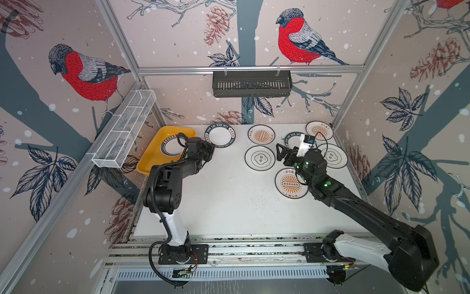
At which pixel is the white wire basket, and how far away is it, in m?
(116, 143), 0.735 m
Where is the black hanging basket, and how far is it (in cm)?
(237, 85), 107.2 cm
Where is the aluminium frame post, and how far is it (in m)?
(147, 86), 1.012 m
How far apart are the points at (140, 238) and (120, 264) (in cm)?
11.2
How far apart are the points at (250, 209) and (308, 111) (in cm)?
74.8
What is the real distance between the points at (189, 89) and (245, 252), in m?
0.899
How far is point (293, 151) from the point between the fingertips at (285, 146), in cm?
10.5
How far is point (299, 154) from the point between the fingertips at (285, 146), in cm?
10.7
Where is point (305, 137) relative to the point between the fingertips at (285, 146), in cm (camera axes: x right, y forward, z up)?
4.7, -10.9, 3.8
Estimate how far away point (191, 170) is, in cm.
70.2
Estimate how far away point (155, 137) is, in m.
1.087
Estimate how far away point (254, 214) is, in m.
0.865
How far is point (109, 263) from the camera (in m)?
0.733
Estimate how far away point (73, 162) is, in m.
0.606
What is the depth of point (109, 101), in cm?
77.5
